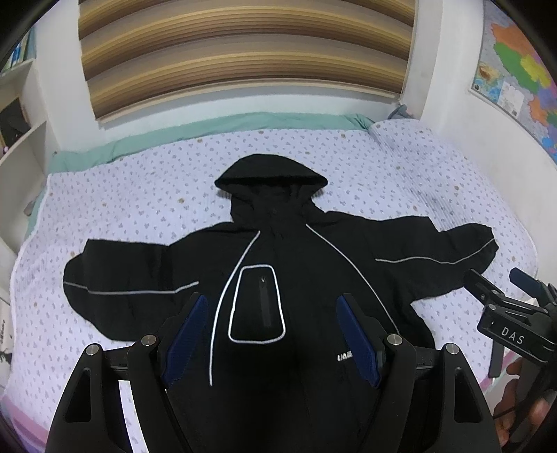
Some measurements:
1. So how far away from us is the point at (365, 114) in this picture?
Looks like 0.883m.
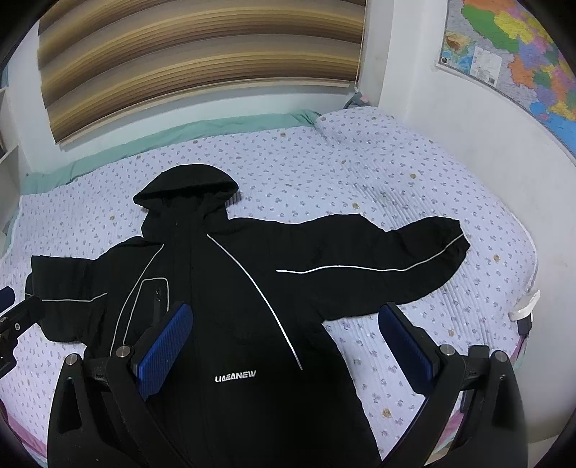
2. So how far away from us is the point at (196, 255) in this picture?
Looks like 0.490m.
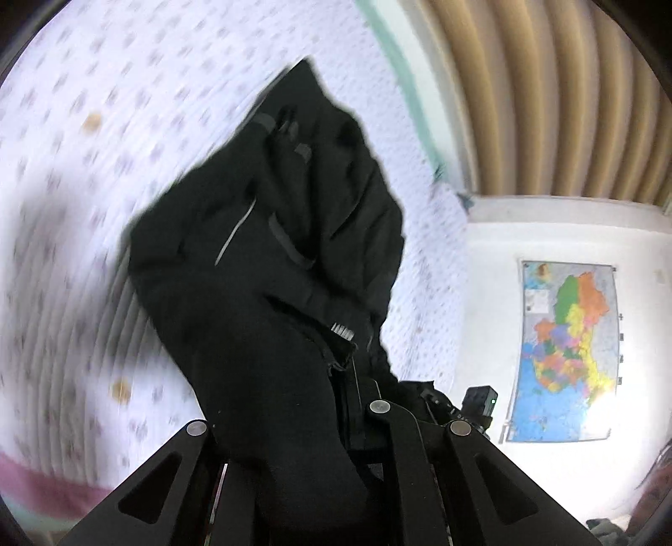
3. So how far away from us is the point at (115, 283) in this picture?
Looks like 0.165m.
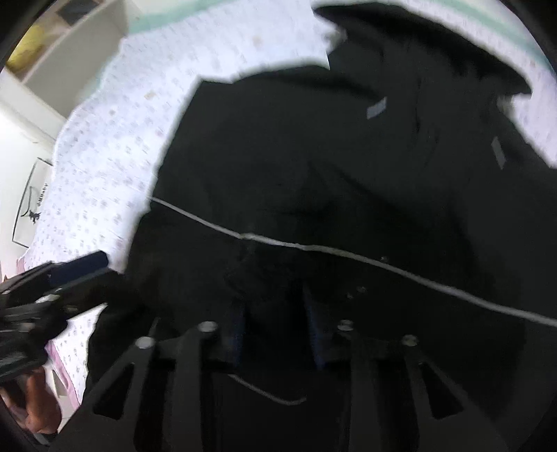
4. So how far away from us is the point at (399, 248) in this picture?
Looks like 0.146m.
